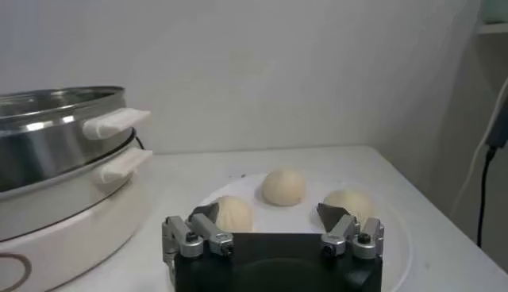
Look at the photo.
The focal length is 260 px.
Hey, how wide's the bun at [283, 186], in millimeters? Return JSON. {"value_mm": 81}
